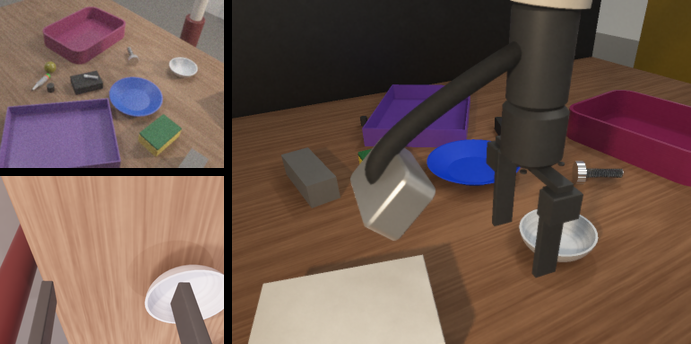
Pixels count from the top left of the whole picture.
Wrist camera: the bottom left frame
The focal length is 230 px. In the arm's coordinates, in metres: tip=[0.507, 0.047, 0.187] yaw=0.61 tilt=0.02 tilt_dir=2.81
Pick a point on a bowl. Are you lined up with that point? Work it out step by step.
Bowl: at (202, 286)
Going straight down, the gripper lands at: (109, 190)
Gap right in the picture ≈ 0.121 m
Gap up in the picture ≈ -0.121 m
Picture right, in the arm's axes = (cos(yaw), sin(yaw)) = (cos(0.61), sin(0.61)) = (0.820, 0.573)
Picture up, in the arm's axes = (-sin(yaw), cos(yaw)) = (-0.573, 0.820)
Move = gap right × picture right + gap up × picture up = 0.121 × (0.820, 0.573) + (-0.121) × (-0.573, 0.820) = (0.169, -0.030) m
Goal = tip + move = (0.507, 0.047) + (0.169, -0.030) = (0.676, 0.017) m
Length of the move = √(0.169² + (-0.030)²) = 0.172 m
Lined up (within 0.02 m)? 0.172 ≥ 0.02, so no
